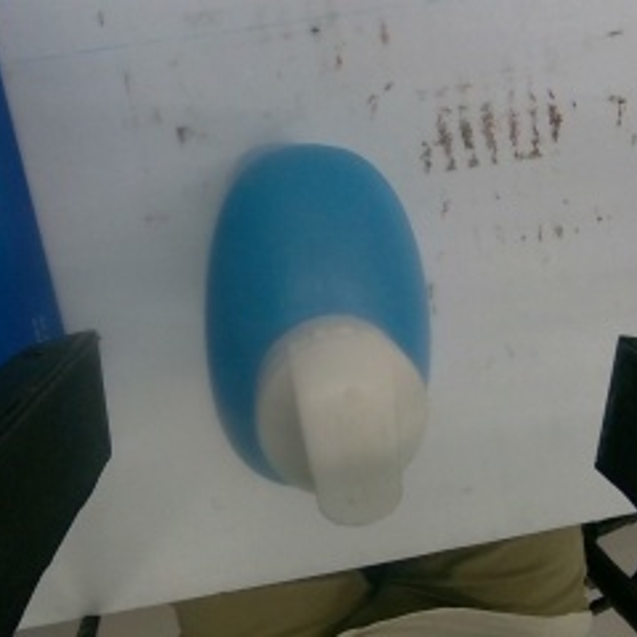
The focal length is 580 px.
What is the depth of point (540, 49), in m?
0.274
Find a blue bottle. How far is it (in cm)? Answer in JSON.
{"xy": [317, 327], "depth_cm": 11.2}
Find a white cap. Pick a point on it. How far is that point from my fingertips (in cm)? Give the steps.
Where the fingertips would meet: pixel (344, 357), depth ≈ 11.4 cm
White cap: pixel (343, 391), depth ≈ 10.2 cm
Forward = object depth - fingertip depth = 10.2 - 11.4 = -1.2 cm
Right of the fingertips ≈ -0.1 cm
Down from the fingertips ≈ 0.5 cm
Straight-line distance = √(forward² + right² + down²) = √((-1.2)² + (-0.1)² + 0.5²) = 1.3 cm
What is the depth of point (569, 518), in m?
0.353
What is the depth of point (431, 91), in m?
0.274
